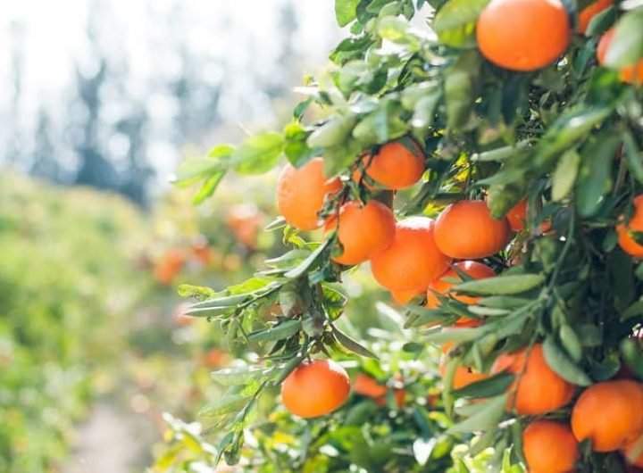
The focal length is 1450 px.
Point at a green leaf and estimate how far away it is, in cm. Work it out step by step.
Position in the image: (501, 285)
Endpoints: (453, 289), (544, 280)
Size in the image = sqrt((544 - 453)^2 + (289 - 280)^2) = 91 px
Actual size ≈ 7.4 cm
Distance = focal length * actual size / size in the image = 1450 * 7.4 / 91 = 117.9 cm
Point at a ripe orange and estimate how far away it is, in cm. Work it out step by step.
Position in the image: (533, 382)
Endpoints: (502, 354), (560, 407)
Size in the image = sqrt((560 - 502)^2 + (407 - 354)^2) = 79 px
Actual size ≈ 6.2 cm
Distance = focal length * actual size / size in the image = 1450 * 6.2 / 79 = 113.8 cm
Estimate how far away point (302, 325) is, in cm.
131.7
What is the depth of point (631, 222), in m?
1.157
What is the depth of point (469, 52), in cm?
108.3
